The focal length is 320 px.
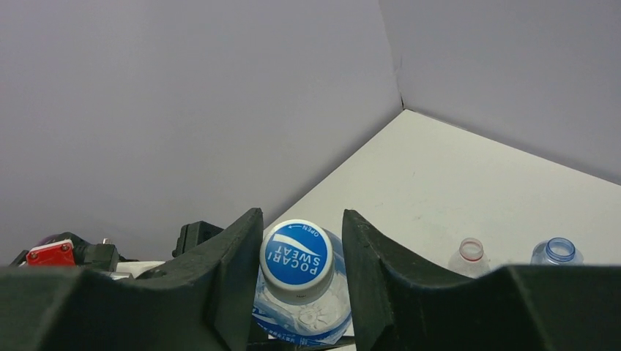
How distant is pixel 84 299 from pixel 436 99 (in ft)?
3.013

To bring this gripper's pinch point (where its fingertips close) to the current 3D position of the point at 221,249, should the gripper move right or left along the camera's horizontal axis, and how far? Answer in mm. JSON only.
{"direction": "left", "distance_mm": 22}

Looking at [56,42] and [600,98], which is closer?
[56,42]

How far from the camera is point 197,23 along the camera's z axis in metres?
0.570

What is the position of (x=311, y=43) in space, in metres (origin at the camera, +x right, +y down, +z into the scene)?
(0.008, -0.298, 0.718)

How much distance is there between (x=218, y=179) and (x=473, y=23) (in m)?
0.625

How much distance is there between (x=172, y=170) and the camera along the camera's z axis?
2.167 feet

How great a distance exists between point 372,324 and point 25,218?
690mm

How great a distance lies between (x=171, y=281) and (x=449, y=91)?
855 millimetres

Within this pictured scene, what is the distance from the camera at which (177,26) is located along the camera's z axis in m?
0.555

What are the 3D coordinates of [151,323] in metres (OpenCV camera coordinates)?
(-0.025, 0.024, 0.051)

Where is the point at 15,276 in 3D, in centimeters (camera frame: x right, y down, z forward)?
(-3.1, 1.1, 3.3)

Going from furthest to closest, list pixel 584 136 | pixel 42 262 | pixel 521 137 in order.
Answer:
pixel 521 137 > pixel 584 136 > pixel 42 262

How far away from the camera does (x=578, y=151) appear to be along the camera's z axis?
2.051 feet

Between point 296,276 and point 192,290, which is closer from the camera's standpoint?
point 192,290

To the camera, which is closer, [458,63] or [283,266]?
[283,266]

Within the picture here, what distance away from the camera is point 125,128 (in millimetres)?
577

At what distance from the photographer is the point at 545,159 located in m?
0.693

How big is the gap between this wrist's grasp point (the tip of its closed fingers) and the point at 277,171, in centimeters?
67.3

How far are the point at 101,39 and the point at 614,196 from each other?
3.098 feet

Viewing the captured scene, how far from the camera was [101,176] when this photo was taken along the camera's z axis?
0.588 meters

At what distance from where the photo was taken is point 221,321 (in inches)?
3.18

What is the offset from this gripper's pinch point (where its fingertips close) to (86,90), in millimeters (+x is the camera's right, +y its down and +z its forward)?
(-363, -158, 370)

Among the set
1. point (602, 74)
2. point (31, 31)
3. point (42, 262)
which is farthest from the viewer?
point (602, 74)

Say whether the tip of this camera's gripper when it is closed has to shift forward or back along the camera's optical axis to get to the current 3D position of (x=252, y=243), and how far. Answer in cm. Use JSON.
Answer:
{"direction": "back", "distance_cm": 2.5}

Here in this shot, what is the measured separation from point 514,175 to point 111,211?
2.785 feet

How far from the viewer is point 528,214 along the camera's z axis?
0.625 meters
